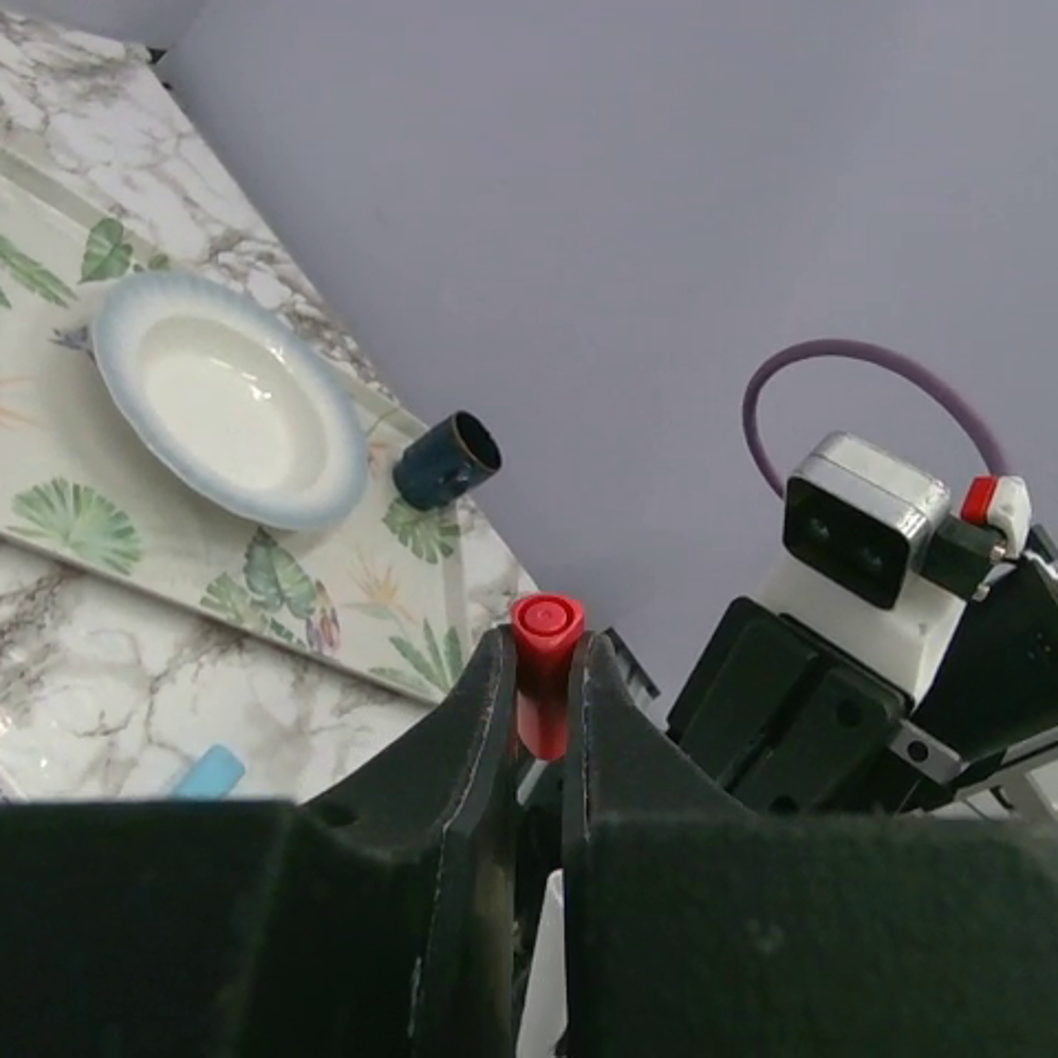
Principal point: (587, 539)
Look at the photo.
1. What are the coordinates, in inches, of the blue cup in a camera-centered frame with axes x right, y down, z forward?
(-4.5, -2.7, 28.8)
